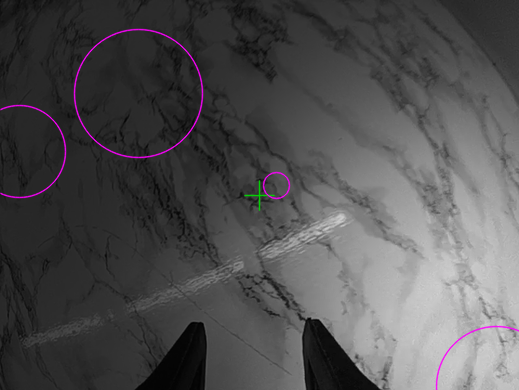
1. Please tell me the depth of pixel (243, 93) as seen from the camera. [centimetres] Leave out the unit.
23.6
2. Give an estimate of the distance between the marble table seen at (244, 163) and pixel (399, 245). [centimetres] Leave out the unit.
14.2
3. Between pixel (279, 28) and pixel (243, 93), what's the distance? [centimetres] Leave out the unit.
9.5
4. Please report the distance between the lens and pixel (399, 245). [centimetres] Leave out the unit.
20.1
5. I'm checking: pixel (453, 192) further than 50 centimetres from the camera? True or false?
False.
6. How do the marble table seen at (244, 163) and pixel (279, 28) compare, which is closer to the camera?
marble table seen at (244, 163)
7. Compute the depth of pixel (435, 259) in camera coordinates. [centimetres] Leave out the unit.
19.8
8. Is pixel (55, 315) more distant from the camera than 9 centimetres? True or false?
True.
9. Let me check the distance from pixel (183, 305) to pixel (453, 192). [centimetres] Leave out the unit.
25.2
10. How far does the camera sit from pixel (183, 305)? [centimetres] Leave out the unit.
19.2
